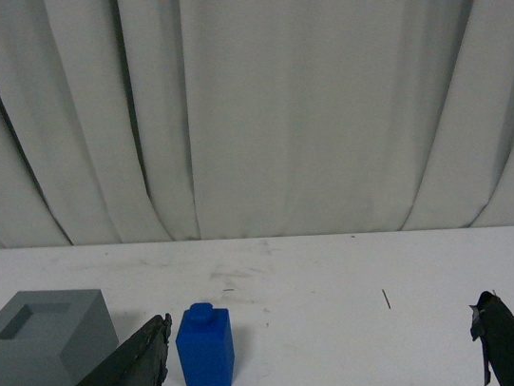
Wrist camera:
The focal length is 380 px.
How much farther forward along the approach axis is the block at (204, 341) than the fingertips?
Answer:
It's 17.3 centimetres.
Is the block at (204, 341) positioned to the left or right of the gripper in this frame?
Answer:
That's left.
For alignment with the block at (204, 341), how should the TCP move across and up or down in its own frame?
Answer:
The gripper should go 7.3 centimetres left and 18.9 centimetres down.
